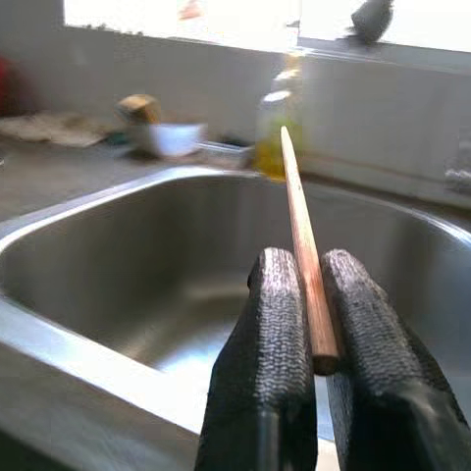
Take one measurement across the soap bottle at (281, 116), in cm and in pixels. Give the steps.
Real size ≈ 18.7 cm
Opposite edges: (275, 180), (288, 54)
Size in pixels = √((288 - 275)² + (180 - 54)²) = 127 px
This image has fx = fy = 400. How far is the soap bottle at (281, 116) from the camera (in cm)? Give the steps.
Depth = focal length × real size / size in pixels = 400 × 18.7 / 127 = 58.9 cm
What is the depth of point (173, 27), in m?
0.860
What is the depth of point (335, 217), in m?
0.602
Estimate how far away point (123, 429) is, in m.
0.184
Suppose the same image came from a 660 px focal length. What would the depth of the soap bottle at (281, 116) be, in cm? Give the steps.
Depth = focal length × real size / size in pixels = 660 × 18.7 / 127 = 97.2 cm
